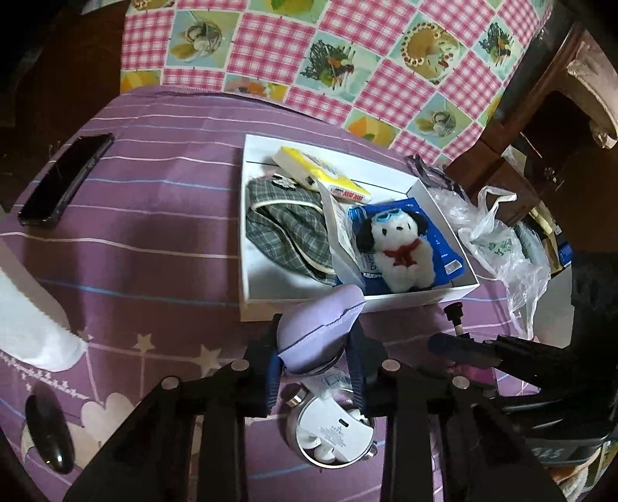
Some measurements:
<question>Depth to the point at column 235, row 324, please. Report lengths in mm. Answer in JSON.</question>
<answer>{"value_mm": 159}</answer>
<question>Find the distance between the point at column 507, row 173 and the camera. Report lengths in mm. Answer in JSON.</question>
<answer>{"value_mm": 481}</answer>
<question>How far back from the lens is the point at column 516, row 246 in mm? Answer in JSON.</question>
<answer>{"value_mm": 272}</answer>
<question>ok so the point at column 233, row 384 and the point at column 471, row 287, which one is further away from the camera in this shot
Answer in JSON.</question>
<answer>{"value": "point at column 471, row 287"}</answer>
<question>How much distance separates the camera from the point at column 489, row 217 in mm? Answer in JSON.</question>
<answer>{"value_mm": 297}</answer>
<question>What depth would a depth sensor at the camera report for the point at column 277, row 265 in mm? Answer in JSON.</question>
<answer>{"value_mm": 197}</answer>
